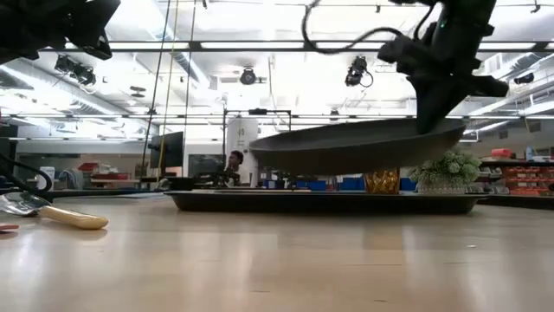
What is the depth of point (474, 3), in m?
0.339
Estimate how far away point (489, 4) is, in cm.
34.0
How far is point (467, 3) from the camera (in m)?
0.342
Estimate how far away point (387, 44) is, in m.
0.355
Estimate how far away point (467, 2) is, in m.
0.343
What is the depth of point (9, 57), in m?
0.361
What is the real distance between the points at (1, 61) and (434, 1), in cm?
55.5
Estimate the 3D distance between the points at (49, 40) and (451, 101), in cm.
51.6
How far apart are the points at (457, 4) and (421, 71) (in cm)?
8.6
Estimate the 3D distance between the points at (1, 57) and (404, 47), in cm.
49.5
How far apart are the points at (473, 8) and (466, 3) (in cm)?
1.0
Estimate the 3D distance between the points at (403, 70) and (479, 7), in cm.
12.2
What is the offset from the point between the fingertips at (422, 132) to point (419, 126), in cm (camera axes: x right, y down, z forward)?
-0.5, -0.7, -0.1
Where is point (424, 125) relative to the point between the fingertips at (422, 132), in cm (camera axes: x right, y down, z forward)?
-0.3, -0.9, -1.0
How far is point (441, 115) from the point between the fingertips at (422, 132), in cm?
3.1
